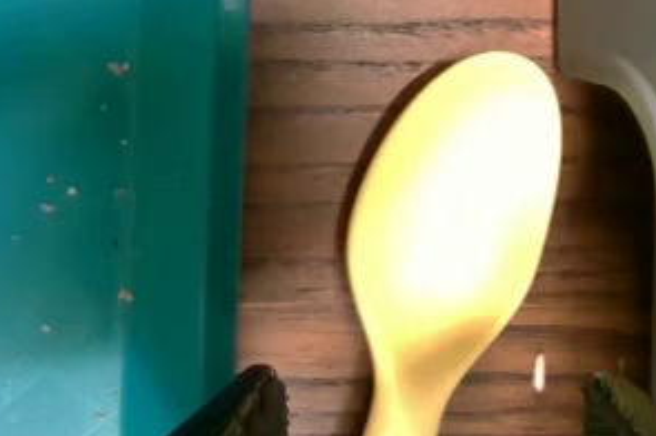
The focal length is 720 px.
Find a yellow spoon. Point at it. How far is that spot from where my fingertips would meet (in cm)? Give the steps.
Where the fingertips would meet: pixel (430, 408), depth: about 9.5 cm
Yellow spoon: pixel (450, 216), depth: about 11.2 cm
Ahead = object depth - fingertip depth = 11.2 - 9.5 = 1.7 cm
Right of the fingertips: about 0.3 cm
Down from the fingertips: about -2.3 cm
Straight-line distance = sqrt(ahead^2 + right^2 + down^2) = sqrt(1.7^2 + 0.3^2 + (-2.3)^2) = 2.9 cm
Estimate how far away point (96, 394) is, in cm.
11.1
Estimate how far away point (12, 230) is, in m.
0.106
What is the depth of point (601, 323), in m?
0.137
